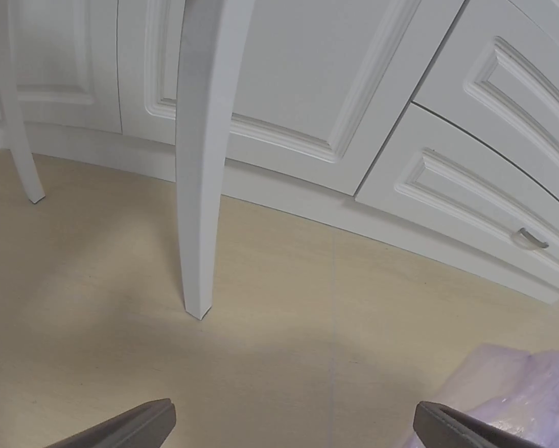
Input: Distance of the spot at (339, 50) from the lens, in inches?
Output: 11.7 inches
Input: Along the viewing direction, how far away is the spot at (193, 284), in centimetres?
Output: 26.4 centimetres
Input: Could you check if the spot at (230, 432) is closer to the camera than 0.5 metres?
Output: yep
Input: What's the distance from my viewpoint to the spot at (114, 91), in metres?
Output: 0.356 metres
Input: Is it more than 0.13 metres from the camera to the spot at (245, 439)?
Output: yep
